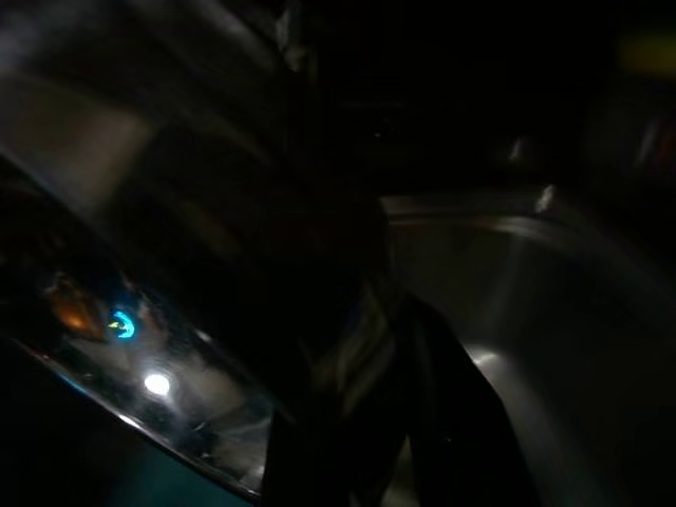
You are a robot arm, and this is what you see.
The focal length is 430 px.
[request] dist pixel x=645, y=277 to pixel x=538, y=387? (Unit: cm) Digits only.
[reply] 15.1
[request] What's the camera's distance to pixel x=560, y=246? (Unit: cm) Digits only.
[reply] 40.3
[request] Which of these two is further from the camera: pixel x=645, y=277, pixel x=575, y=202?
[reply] pixel x=575, y=202
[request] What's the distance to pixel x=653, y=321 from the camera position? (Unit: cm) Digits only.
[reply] 32.1
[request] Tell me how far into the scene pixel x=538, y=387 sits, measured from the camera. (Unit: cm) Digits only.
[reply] 42.5
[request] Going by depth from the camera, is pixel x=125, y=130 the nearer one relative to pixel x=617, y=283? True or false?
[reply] True
